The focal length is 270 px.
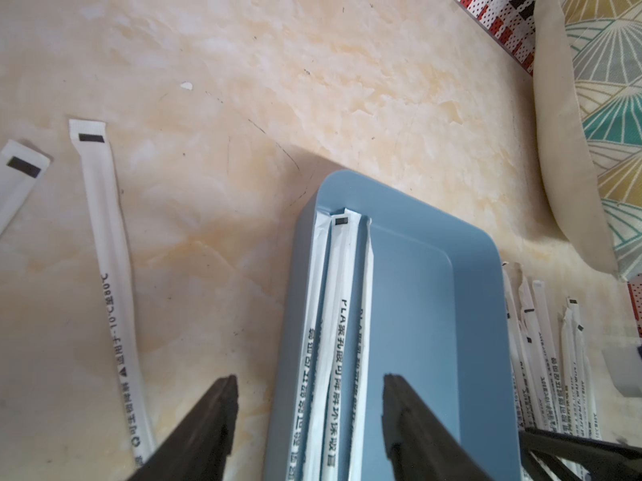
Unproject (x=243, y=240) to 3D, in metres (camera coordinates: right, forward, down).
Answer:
(-0.048, 0.164, 0.000)

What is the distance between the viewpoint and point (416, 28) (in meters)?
0.325

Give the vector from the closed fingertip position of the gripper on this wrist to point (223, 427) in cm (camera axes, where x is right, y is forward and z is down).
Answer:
(-2.6, -1.0, 0.7)

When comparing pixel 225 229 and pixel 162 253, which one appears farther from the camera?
pixel 225 229

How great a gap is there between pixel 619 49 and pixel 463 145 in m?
0.202

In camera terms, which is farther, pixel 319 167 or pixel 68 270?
pixel 319 167

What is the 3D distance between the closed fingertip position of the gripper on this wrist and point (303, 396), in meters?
0.071

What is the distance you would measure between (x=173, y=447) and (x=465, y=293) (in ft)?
0.822

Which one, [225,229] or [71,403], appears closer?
[71,403]

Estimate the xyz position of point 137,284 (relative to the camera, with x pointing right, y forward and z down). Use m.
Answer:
(-0.092, 0.131, 0.021)

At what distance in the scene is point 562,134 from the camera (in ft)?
1.171

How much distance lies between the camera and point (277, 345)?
0.164 meters

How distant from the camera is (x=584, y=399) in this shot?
1.147ft

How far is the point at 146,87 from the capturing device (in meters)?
0.151

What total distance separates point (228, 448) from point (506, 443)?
214 millimetres

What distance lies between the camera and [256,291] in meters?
0.162

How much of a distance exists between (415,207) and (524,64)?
53.9 centimetres

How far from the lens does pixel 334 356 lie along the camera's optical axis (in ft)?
0.568

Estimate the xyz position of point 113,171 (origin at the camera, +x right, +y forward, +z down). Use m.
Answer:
(-0.108, 0.134, -0.034)

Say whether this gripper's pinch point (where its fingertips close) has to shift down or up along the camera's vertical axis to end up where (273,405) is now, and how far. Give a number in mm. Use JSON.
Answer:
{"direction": "down", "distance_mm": 38}

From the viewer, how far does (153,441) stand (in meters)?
0.123

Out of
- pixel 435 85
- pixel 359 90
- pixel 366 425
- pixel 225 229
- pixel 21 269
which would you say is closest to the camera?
pixel 21 269

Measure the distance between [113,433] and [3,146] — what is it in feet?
0.428

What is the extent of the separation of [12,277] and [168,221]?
65 millimetres

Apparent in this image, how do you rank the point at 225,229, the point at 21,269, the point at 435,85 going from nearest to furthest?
the point at 21,269 → the point at 225,229 → the point at 435,85

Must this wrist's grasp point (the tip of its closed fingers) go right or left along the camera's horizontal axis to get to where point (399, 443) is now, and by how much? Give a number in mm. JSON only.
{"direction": "right", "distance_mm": 27}

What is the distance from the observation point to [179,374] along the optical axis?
13.3 centimetres
